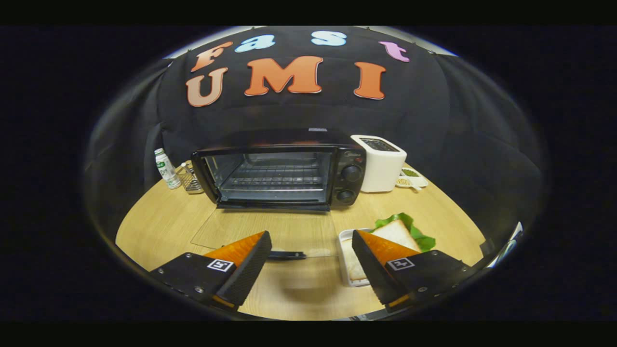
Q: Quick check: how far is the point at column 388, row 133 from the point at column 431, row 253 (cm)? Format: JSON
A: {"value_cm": 77.1}
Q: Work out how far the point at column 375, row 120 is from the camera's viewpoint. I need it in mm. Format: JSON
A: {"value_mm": 662}
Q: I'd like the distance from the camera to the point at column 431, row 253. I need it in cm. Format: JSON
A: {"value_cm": 7.1}
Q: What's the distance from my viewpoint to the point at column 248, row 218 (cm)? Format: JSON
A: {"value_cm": 35.0}
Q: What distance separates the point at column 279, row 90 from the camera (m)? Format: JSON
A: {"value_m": 0.570}
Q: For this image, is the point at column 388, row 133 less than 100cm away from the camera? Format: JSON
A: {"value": true}
